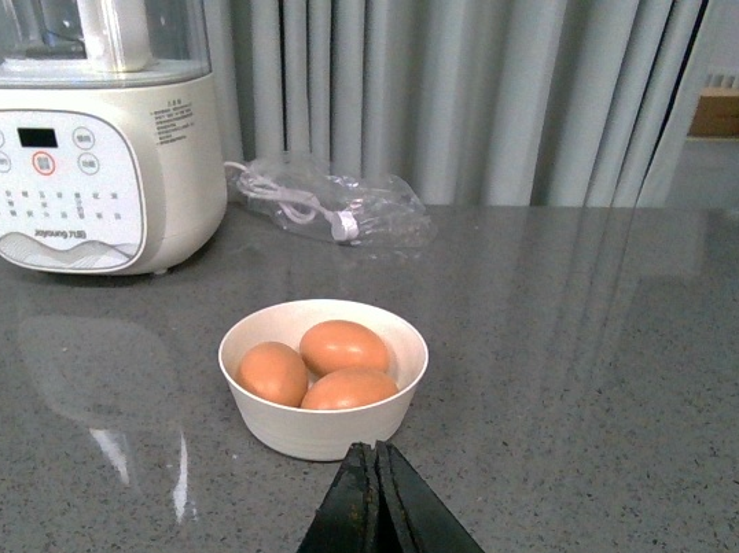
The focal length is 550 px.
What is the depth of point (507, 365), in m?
0.377
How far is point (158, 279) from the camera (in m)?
0.501
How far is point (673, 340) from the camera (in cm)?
40.5
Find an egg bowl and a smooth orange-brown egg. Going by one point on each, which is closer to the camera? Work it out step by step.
Egg bowl: at (317, 435), depth ≈ 27.3 cm
Smooth orange-brown egg: at (333, 343), depth ≈ 33.0 cm
Comparison: 27.3 < 33.0
Answer: egg bowl
